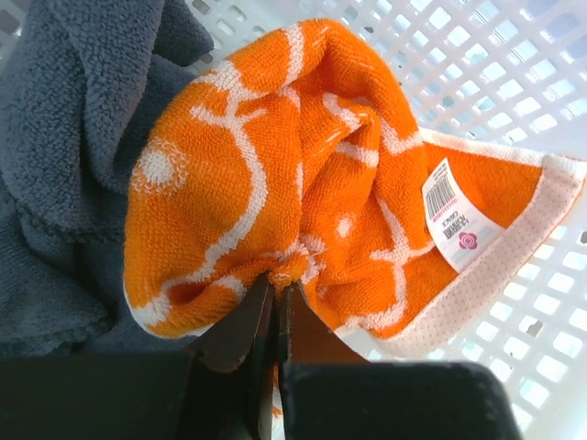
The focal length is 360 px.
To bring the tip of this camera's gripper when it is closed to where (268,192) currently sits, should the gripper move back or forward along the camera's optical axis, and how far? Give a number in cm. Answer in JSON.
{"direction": "back", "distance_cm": 2.5}

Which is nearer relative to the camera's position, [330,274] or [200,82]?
[200,82]

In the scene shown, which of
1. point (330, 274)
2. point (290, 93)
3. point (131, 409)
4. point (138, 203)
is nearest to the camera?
point (131, 409)

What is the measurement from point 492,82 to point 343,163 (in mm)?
77

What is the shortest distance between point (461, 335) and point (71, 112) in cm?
16.6

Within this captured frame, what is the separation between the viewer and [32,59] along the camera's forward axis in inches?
3.68

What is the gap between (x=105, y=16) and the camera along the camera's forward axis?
3.65 inches

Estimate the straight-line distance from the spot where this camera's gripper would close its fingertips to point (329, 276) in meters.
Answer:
0.02

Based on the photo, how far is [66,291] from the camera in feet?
0.41

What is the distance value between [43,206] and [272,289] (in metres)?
0.07

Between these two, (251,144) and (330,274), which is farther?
(330,274)

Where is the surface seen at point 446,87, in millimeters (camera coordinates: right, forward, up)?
(71, 172, 66)

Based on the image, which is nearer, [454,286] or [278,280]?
[278,280]

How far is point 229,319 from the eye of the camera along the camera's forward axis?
0.10 m

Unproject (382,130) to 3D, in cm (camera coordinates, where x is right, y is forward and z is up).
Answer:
(3.4, 14.6, 3.8)

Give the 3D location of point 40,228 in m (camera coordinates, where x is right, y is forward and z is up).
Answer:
(-0.080, 0.109, -0.002)

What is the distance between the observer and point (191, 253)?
4.64 inches

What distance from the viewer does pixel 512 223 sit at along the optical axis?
160mm

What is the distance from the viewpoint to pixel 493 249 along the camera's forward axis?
0.16m

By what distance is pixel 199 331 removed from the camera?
0.384ft

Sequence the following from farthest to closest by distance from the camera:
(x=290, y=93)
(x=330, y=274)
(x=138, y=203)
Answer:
(x=330, y=274) > (x=290, y=93) > (x=138, y=203)

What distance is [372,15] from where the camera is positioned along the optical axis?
169mm

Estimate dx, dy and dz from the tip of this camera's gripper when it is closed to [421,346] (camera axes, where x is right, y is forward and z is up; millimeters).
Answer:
(62, 8, -30)

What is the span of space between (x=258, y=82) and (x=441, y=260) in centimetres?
11.2

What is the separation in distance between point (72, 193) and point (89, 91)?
0.102ft

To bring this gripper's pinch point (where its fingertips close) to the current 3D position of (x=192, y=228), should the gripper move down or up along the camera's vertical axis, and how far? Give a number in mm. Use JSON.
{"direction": "up", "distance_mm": 23}
